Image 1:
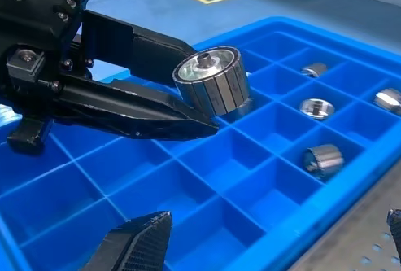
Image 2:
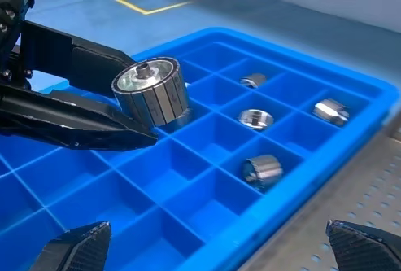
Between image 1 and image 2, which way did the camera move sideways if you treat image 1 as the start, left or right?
right
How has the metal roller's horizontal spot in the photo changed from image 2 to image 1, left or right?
right
